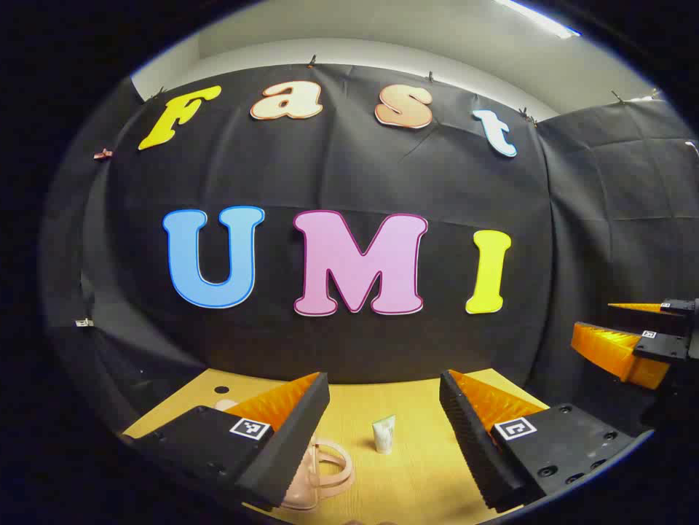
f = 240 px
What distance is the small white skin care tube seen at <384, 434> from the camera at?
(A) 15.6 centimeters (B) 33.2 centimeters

B

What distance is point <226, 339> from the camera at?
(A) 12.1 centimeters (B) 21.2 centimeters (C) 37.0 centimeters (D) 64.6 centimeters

D

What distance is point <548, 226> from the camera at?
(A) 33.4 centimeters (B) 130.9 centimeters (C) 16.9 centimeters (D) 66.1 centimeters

D

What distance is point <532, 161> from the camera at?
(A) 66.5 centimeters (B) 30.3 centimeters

A

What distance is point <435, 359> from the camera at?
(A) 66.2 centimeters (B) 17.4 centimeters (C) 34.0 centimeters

A

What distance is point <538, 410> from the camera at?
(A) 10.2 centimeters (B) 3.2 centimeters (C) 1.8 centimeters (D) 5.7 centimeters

D

